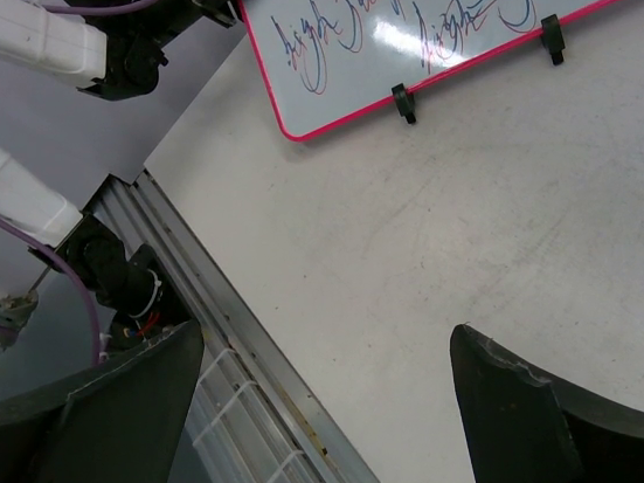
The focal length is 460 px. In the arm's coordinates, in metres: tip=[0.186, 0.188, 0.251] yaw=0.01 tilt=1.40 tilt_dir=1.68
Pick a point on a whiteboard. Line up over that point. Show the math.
Whiteboard: pixel (438, 28)
Where the gripper would land: (501, 435)
Error right in the image ≈ 0.014 m (measured in the arm's xy plane; from this camera angle, the point appears left of the landing spot)
Error up in the image ≈ 0.370 m
Image right, in the arm's axes = (cos(yaw), sin(yaw)) = (cos(0.01), sin(0.01)) = (1.000, 0.010)
Image up, in the arm's axes = (-sin(yaw), cos(yaw)) = (-0.010, 1.000)
Move = error right · image right + error up · image up = 0.014 · (1.000, 0.010) + 0.370 · (-0.010, 1.000) = (0.010, 0.370) m
New position = tip + move = (0.186, 0.188) + (0.010, 0.370) = (0.196, 0.558) m
Distance to move = √(0.010² + 0.370²) = 0.370 m
Lined up already (within 0.02 m)? 0.370 ≥ 0.02, so no
